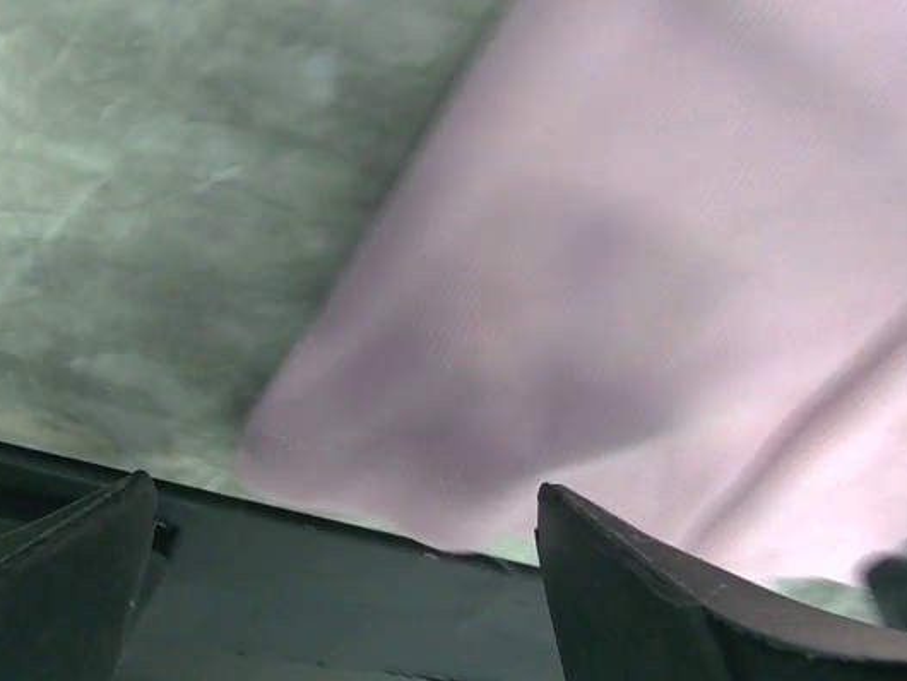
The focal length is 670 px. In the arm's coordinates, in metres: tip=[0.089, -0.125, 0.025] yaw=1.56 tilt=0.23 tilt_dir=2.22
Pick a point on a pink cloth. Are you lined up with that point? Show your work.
Pink cloth: pixel (632, 288)
Going straight down, the gripper lands at: (330, 428)
Error right in the picture ≈ 0.068 m
Error up in the picture ≈ 0.036 m
Picture right, in the arm's axes = (cos(yaw), sin(yaw)) = (cos(1.56), sin(1.56)) = (0.011, 1.000)
Picture up, in the arm's axes = (-sin(yaw), cos(yaw)) = (-1.000, 0.011)
Move = error right · picture right + error up · picture up = 0.068 · (0.011, 1.000) + 0.036 · (-1.000, 0.011) = (-0.035, 0.068) m
Goal = tip + move = (0.089, -0.125) + (-0.035, 0.068) = (0.054, -0.057) m
Length of the move = √((-0.035)² + 0.068²) = 0.076 m
Lined up (within 0.02 m)? 0.076 ≥ 0.02, so no
